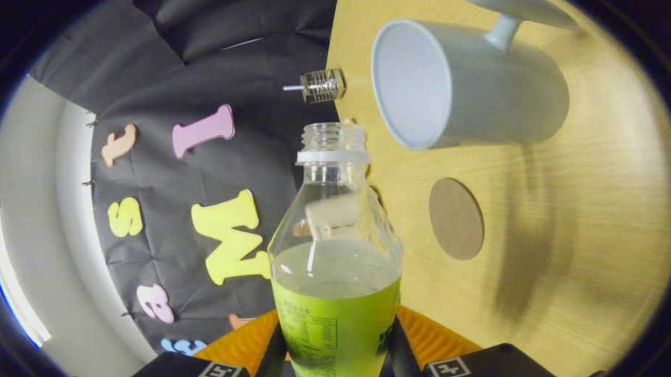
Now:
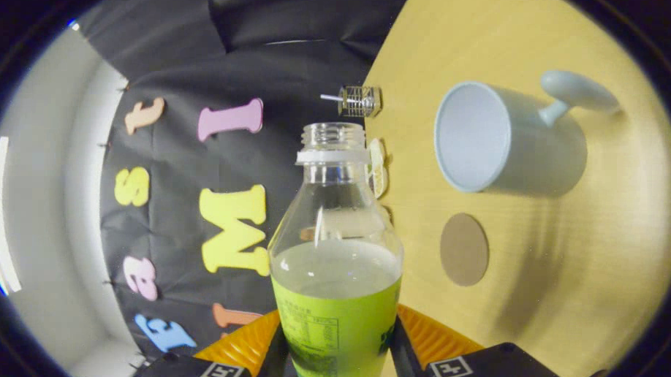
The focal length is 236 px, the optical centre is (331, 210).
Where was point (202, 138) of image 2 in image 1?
[179, 155]
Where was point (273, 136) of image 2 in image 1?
[247, 139]
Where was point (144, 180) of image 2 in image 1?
[134, 208]
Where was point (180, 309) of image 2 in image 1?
[199, 326]
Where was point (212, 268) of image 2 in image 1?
[219, 281]
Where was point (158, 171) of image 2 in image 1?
[146, 196]
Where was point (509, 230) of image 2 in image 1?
[498, 188]
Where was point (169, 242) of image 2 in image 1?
[174, 263]
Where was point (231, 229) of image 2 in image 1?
[228, 239]
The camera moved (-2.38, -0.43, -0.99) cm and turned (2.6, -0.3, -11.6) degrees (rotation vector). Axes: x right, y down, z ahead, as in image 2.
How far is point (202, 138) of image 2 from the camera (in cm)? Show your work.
Match in image 1: (179, 155)
Lens distortion: too large to triangulate
Depth ≈ 78.5 cm
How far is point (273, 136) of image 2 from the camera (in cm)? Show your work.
Match in image 1: (247, 139)
Lens distortion: too large to triangulate
Depth ≈ 78.8 cm
